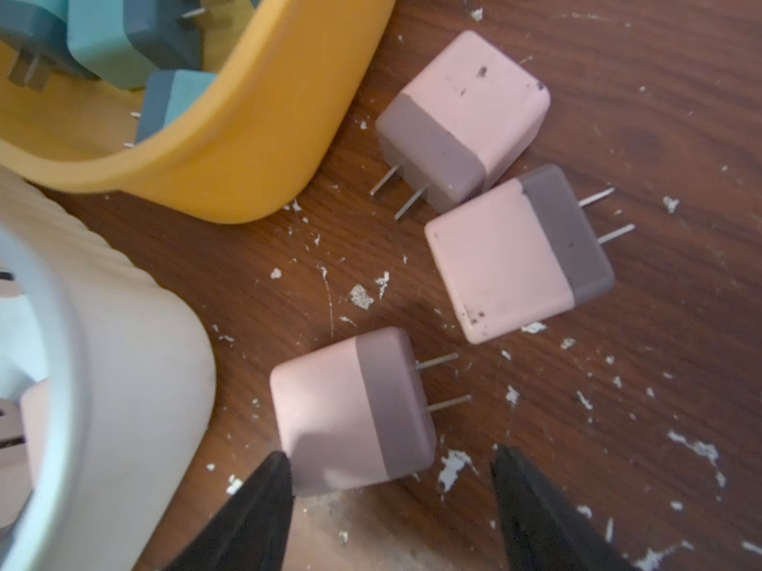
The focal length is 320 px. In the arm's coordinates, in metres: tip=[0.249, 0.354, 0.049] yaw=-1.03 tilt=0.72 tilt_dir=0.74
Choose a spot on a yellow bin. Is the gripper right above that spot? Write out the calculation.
Yellow bin: pixel (236, 157)
Where the gripper would land: (386, 466)
Error right in the picture ≈ -0.043 m
Error up in the picture ≈ 0.086 m
Picture right, in the arm's axes = (cos(yaw), sin(yaw)) = (cos(-1.03), sin(-1.03)) = (0.515, -0.857)
Picture up, in the arm's axes = (-sin(yaw), cos(yaw)) = (0.857, 0.515)
Move = error right × picture right + error up × picture up = -0.043 × (0.515, -0.857) + 0.086 × (0.857, 0.515) = (0.052, 0.081) m
New position = tip + move = (0.249, 0.354) + (0.052, 0.081) = (0.301, 0.435) m
Distance to move = √(0.052² + 0.081²) = 0.096 m
Lined up (within 0.02 m)? 0.096 ≥ 0.02, so no
